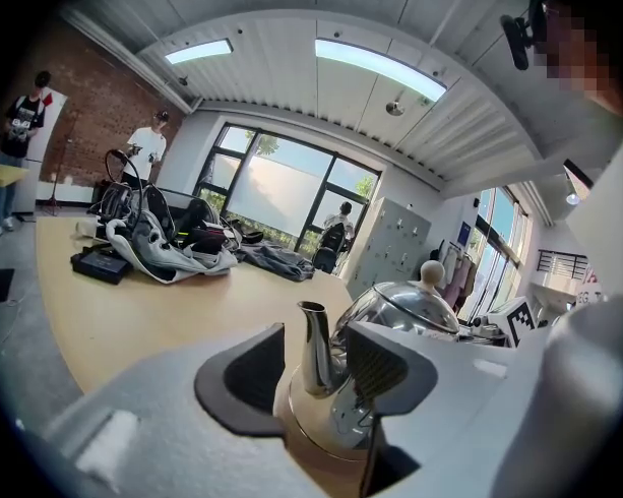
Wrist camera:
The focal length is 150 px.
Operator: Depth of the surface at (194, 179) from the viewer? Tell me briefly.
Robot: Close to 2.64 m.
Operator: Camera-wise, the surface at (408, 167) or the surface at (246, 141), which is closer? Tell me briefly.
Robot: The surface at (408, 167) is closer to the camera.
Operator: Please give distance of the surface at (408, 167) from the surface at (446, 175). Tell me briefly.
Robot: ~0.78 m
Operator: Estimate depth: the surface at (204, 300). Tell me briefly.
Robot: It's roughly 0.28 m from the lens.
